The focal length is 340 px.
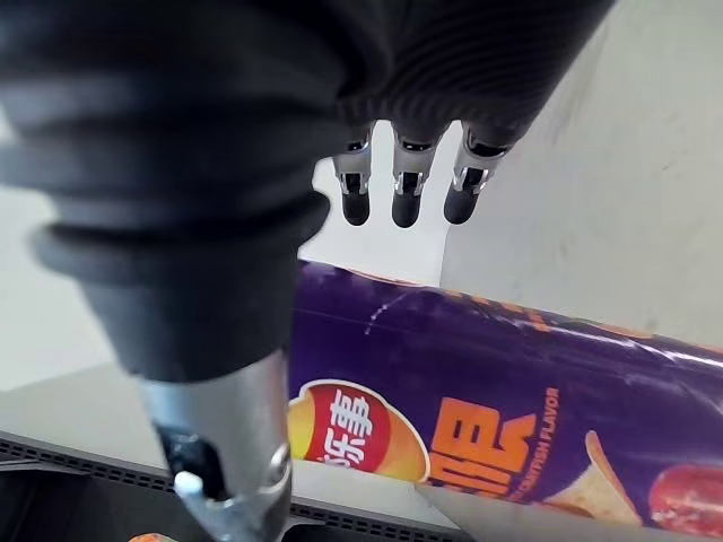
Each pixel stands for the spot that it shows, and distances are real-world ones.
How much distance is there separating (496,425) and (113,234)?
0.11 metres

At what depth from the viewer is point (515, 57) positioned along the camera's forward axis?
0.206 ft

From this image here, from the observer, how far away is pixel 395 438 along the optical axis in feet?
0.36

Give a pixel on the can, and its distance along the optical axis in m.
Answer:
(508, 396), 0.106 m

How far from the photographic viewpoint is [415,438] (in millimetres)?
108

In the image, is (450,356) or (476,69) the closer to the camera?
(476,69)

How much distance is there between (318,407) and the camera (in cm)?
10.7

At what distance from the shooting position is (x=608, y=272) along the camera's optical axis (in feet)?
1.10

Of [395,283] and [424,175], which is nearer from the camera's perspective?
[395,283]

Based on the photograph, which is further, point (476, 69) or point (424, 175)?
point (424, 175)

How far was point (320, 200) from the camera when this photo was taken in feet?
0.20

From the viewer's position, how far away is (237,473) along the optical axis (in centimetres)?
7.0

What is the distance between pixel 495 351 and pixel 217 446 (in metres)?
0.08

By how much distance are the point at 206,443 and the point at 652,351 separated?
13.6 cm

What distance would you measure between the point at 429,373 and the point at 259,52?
9.2cm

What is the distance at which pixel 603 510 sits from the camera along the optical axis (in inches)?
4.42

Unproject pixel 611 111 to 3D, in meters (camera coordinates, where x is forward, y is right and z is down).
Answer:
(0.332, 0.253, -0.170)

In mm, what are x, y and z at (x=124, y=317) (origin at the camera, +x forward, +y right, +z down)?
(54, -36, 5)
